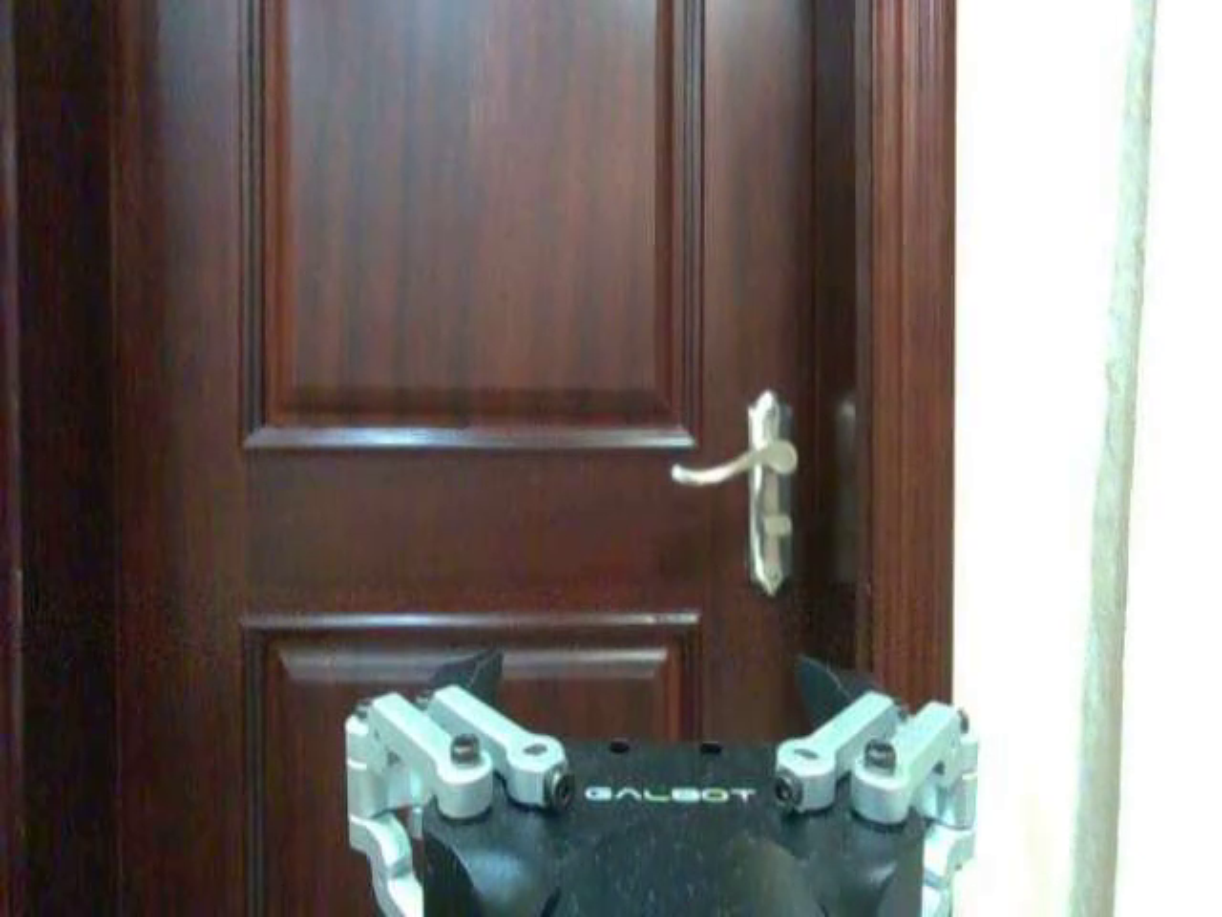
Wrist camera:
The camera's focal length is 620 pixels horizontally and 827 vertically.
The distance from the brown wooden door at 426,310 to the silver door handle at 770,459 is 34 cm.
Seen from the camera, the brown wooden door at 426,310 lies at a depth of 60 cm.
